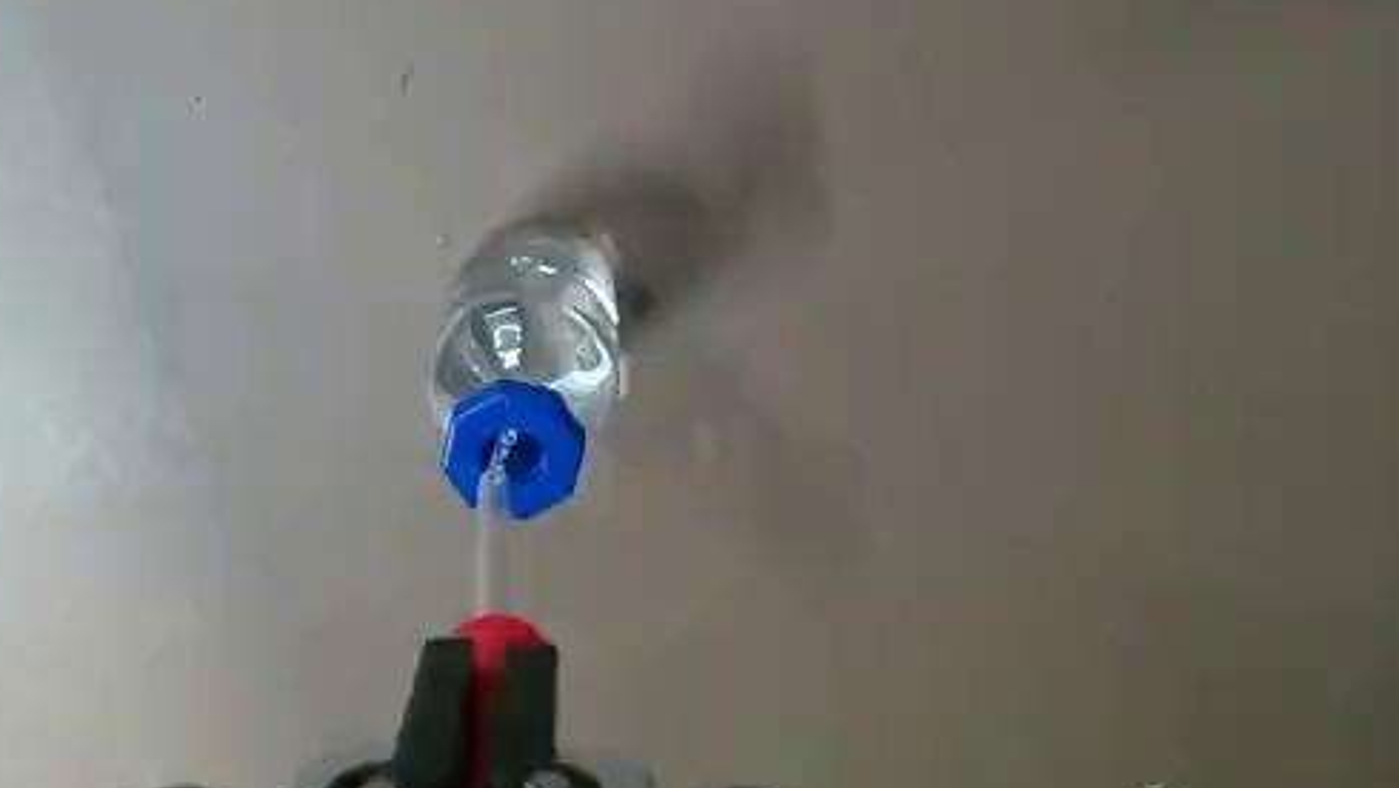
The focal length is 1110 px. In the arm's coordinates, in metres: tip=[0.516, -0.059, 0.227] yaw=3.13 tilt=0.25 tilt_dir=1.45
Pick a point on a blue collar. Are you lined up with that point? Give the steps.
Blue collar: at (521, 452)
Going straight down, the gripper lands at: (545, 260)
Offset right in the picture ≈ -0.004 m
Offset up in the picture ≈ -0.027 m
Picture right, in the arm's axes = (cos(yaw), sin(yaw)) = (cos(3.13), sin(3.13)) = (-1.000, 0.012)
Picture up, in the arm's axes = (-sin(yaw), cos(yaw)) = (-0.012, -1.000)
Move = offset right · picture right + offset up · picture up = -0.004 · (-1.000, 0.012) + (-0.027) · (-0.012, -1.000) = (0.004, 0.027) m
Target = tip + move = (0.516, -0.059) + (0.004, 0.027) = (0.520, -0.032) m
Distance to move = √(0.004² + 0.027²) = 0.027 m
Lined up (within 0.02 m)? 0.027 ≥ 0.02, so no
